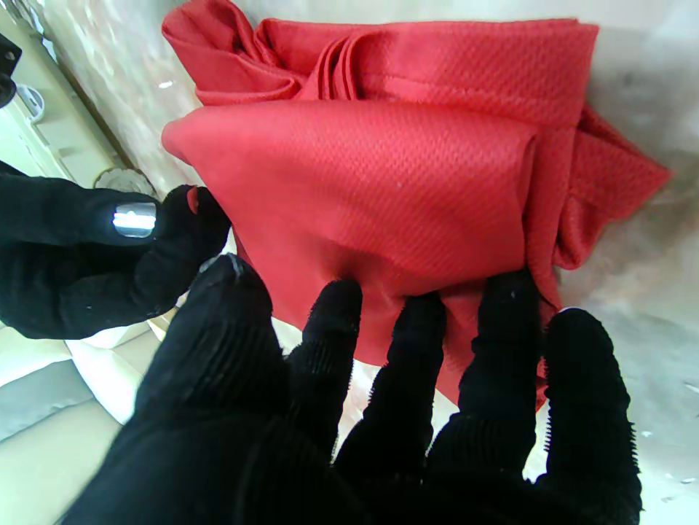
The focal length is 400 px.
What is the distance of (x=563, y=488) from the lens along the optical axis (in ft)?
0.289

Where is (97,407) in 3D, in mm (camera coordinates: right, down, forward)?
(-396, 228, 609)

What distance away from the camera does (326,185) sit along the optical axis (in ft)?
0.416

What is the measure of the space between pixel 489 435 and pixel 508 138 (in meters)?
0.072

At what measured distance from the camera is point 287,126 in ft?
0.416

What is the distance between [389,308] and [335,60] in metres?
0.092

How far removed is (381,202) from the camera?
118 millimetres

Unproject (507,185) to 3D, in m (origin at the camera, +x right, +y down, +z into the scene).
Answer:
(0.039, -0.019, 0.098)

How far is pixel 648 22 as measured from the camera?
87 mm

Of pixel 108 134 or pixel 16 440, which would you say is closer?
pixel 108 134

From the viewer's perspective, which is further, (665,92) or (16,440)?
(16,440)

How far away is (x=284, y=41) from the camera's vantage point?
6.17 inches

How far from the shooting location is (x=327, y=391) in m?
0.113

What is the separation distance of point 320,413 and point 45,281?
0.140 meters

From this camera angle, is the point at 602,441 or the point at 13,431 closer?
the point at 602,441

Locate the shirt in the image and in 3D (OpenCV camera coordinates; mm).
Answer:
(379, 182), at (8, -23, 113)

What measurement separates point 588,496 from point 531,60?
0.098 metres

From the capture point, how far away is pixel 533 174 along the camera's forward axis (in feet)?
0.335
